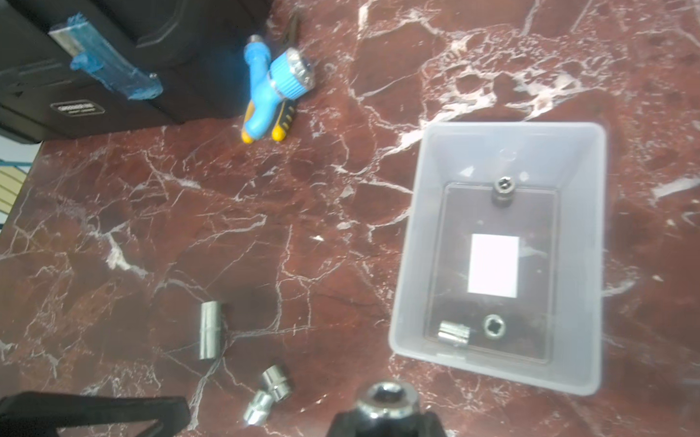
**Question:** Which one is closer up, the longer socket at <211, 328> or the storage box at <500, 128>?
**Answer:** the storage box

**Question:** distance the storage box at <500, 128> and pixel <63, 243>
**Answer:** 50.7 cm

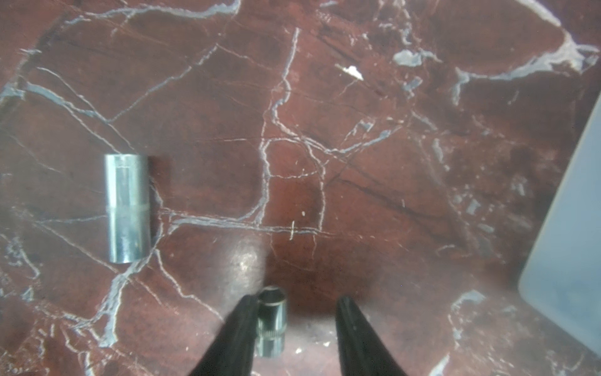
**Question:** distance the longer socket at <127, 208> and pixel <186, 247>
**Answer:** 3.3 cm

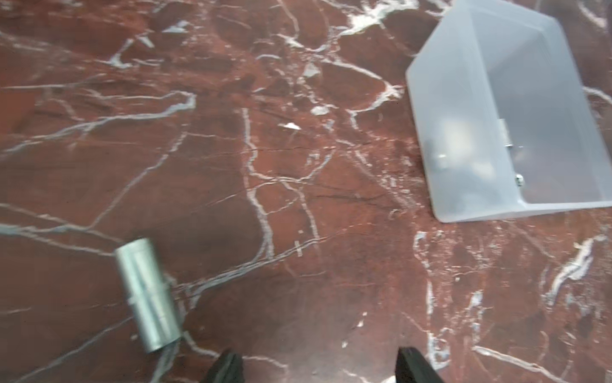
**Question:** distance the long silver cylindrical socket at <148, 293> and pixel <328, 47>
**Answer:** 20.3 cm

